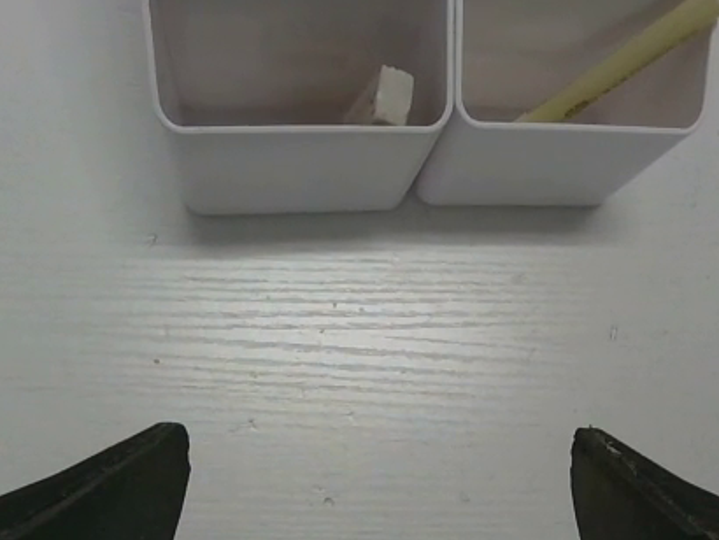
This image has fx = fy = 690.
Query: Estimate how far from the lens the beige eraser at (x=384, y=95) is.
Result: 22 centimeters
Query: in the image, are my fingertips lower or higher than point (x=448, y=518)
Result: higher
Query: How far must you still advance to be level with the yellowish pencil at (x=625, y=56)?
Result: 16 centimeters
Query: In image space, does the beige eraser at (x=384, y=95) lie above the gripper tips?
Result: yes
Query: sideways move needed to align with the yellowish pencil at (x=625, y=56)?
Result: right by 8 centimeters
